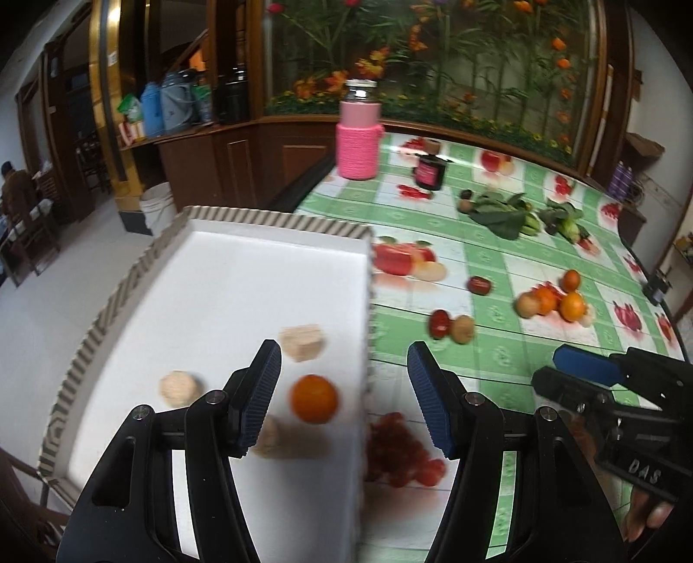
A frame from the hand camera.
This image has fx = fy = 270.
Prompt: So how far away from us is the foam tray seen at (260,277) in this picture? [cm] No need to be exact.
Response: 26 cm

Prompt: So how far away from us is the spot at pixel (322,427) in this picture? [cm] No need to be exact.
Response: 16 cm

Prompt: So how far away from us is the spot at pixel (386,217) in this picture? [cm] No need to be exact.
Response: 37 cm

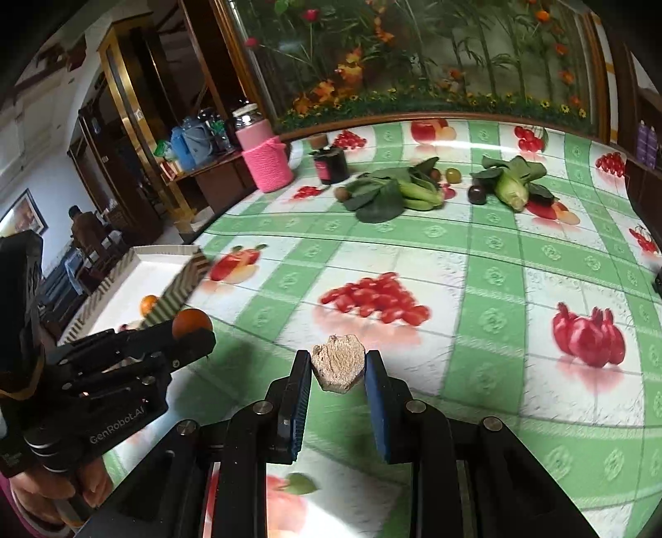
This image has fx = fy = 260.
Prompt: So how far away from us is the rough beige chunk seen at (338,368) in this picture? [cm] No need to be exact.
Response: 11 cm

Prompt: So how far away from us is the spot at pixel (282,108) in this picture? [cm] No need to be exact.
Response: 115 cm

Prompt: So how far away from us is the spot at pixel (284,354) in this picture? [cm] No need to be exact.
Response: 20 cm

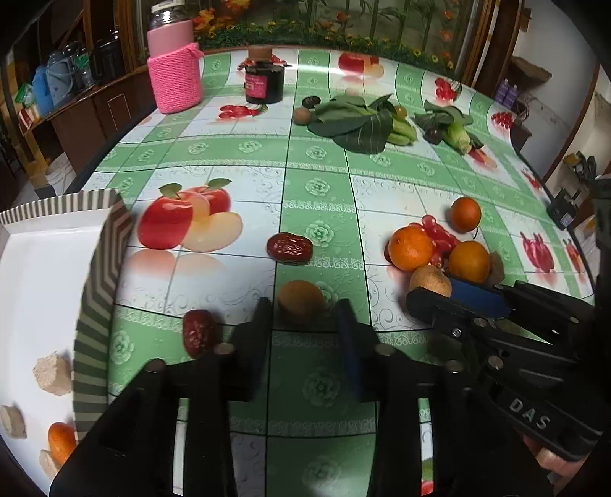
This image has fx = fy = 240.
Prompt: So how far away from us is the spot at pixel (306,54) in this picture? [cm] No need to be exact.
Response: 33 cm

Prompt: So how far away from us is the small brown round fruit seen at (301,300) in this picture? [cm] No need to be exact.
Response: 12 cm

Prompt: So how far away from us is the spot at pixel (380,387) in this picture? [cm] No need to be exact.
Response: 7 cm

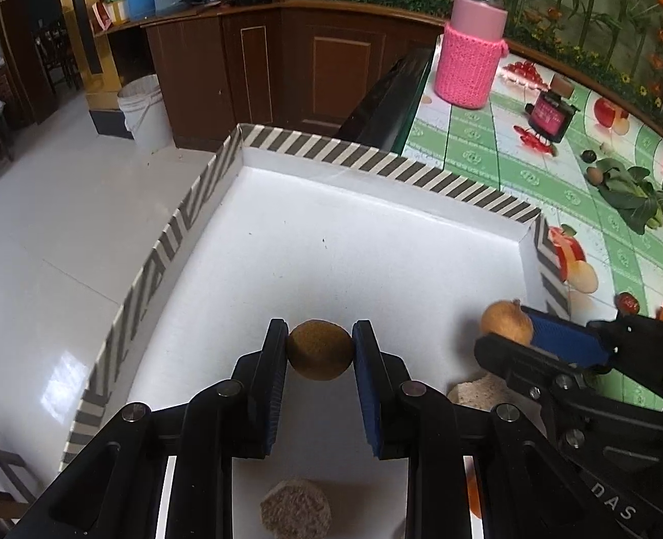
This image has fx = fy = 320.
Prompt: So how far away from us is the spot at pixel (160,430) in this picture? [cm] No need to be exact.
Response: 7 cm

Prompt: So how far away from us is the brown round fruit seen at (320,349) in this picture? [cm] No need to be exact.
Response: 11 cm

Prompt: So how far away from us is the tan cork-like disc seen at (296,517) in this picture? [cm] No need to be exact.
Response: 10 cm

